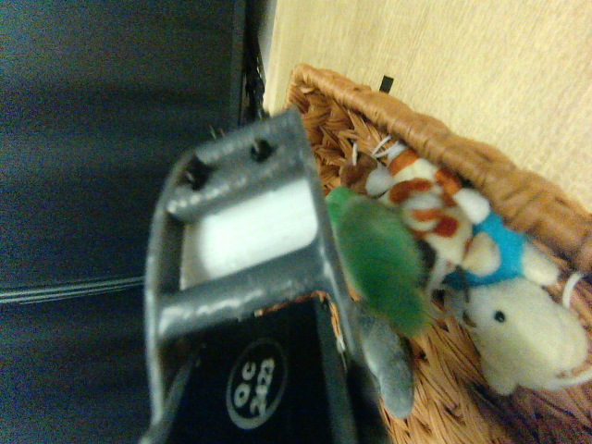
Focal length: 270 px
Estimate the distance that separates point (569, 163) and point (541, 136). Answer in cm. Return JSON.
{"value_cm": 1.6}
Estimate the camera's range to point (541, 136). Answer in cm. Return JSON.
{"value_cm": 11.1}
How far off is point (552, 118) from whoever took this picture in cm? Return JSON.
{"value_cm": 10.7}
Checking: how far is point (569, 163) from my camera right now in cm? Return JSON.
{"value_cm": 10.2}
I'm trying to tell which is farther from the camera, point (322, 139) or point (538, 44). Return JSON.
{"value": "point (322, 139)"}
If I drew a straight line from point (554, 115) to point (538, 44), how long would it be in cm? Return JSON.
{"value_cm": 3.2}
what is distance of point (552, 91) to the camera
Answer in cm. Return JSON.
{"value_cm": 10.6}
